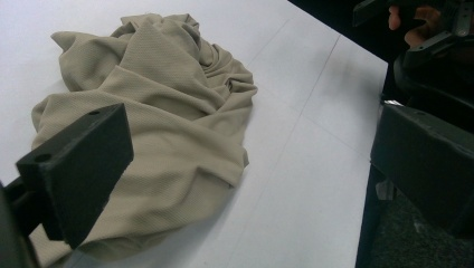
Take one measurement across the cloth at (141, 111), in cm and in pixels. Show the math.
Actual size ≈ 14.4 cm
Endpoints: (108, 37), (192, 221)
Size in pixels = √((192 - 108)² + (221 - 37)²) = 202 px
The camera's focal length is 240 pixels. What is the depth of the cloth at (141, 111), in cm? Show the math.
Depth = focal length × actual size / size in pixels = 240 × 14.4 / 202 = 17.1 cm
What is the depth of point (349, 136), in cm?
31.8
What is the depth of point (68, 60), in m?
0.178
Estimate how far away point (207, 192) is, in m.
0.166
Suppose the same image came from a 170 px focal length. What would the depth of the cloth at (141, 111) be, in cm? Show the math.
Depth = focal length × actual size / size in pixels = 170 × 14.4 / 202 = 12.1 cm
